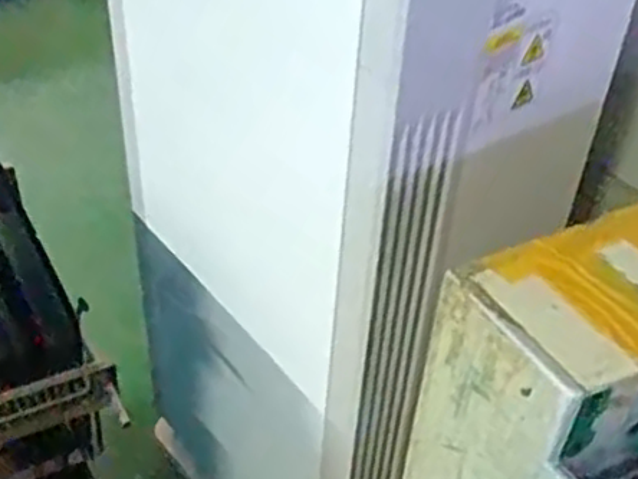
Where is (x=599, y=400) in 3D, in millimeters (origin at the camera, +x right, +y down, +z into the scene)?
(188, 113, 641)

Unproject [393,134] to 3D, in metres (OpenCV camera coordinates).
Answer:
(0.070, -0.104, 0.967)

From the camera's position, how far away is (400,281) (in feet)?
3.634

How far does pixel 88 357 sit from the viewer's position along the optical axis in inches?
46.26

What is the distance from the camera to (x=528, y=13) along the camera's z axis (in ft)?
3.215

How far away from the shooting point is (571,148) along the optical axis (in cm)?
117.9

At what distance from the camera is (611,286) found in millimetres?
695

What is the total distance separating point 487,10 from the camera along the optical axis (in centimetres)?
94.2

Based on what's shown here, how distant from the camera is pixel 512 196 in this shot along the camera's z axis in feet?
3.781

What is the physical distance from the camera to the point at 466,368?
70.9 centimetres

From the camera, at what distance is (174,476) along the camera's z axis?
1778 millimetres

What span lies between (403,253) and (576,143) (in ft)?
0.879

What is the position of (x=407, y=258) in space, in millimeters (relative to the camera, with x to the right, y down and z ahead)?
(98, 27, 1092)

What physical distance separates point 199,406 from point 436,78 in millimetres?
1001

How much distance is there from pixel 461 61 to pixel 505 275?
335mm
